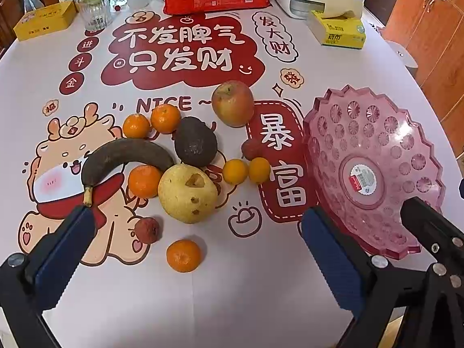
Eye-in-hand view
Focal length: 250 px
Operator: Sweeping your eyes across from the left edge, would the tissue box near 338,31 be seen after or before the midpoint?
Robot: after
Operator: Bucketing x into two bins where bin 0 is the right half, which does the part of the yellow box near 46,20 fall in, column 0 or column 1?
Robot: column 1
